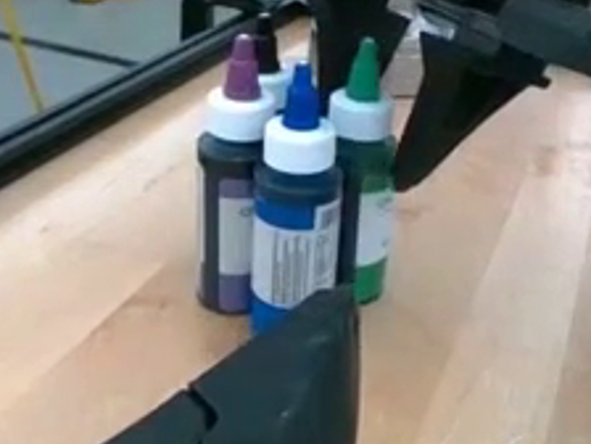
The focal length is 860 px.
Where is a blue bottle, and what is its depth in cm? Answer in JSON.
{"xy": [296, 183], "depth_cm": 32.2}
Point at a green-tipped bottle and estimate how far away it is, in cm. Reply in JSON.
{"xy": [360, 109], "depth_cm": 34.0}
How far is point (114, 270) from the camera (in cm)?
38.7
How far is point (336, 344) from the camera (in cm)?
8.7
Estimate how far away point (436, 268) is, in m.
0.419
